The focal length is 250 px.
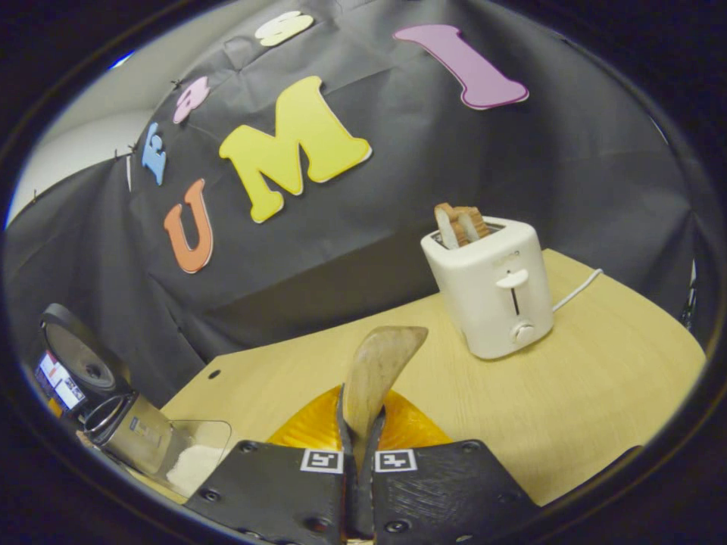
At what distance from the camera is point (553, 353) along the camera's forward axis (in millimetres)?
224

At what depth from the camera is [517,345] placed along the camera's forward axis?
0.853 ft

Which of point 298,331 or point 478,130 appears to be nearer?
point 478,130

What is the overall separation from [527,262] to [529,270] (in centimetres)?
1.2

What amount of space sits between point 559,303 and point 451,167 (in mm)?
335

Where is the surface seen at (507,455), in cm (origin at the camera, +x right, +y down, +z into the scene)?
(13.3, 18.1, 13.3)

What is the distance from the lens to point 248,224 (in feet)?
2.007

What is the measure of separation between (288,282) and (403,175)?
1.349ft

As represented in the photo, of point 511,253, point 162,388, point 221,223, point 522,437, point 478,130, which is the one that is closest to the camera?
point 522,437

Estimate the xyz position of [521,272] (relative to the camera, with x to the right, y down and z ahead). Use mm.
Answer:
(173, -5, 234)

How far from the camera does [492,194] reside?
42.8 centimetres

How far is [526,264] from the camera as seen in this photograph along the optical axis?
0.764 ft

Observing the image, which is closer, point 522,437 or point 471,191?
point 522,437

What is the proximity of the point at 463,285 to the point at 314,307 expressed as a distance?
462 millimetres

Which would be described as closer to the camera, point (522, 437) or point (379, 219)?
point (522, 437)

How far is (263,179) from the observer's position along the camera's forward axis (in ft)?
1.805

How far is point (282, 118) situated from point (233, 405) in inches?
29.79

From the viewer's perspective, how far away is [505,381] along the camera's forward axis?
23.1 centimetres

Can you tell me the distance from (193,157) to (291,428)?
911 millimetres

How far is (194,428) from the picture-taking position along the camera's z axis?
13.49 inches

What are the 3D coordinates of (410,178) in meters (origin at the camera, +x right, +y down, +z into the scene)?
(0.093, -0.212, 0.453)

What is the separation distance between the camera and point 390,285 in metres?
0.568

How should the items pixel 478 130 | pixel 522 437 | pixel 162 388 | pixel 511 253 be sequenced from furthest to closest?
pixel 162 388, pixel 478 130, pixel 511 253, pixel 522 437
